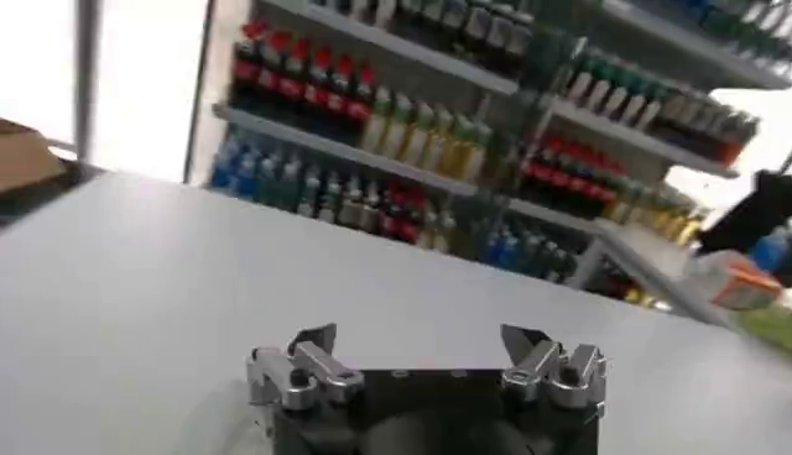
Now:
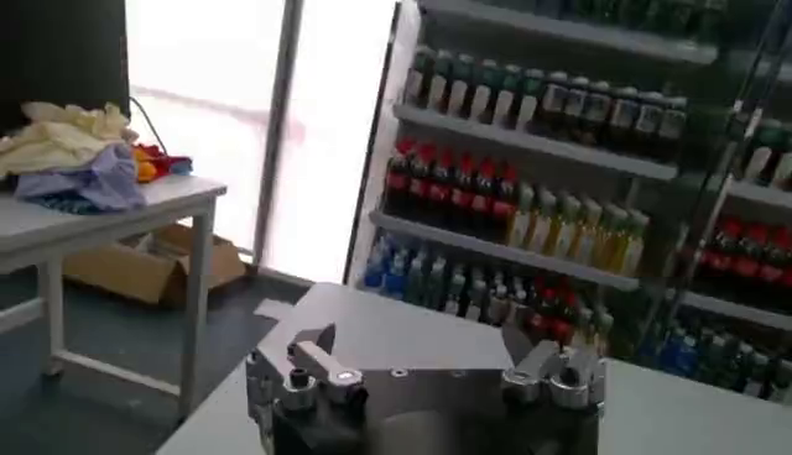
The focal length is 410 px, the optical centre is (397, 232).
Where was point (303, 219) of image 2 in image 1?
[138, 110]
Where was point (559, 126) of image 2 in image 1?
[418, 28]
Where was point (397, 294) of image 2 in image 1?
[248, 196]
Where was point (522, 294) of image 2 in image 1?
[375, 198]
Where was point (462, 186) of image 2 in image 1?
[317, 83]
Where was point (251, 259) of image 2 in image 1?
[73, 154]
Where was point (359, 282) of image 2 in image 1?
[205, 182]
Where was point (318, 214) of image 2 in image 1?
[157, 105]
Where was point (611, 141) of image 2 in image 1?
[465, 50]
